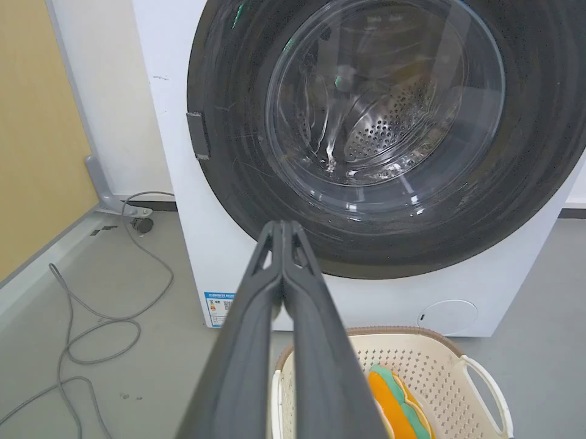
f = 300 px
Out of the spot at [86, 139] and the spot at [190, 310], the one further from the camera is the spot at [86, 139].
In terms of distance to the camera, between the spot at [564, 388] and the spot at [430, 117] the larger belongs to the spot at [564, 388].
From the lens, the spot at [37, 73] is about 76.7 centimetres away.
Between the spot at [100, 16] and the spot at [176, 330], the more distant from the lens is the spot at [100, 16].
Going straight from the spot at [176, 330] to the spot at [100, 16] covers 89.7 centimetres.
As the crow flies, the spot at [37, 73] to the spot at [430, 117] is 99.1 centimetres.
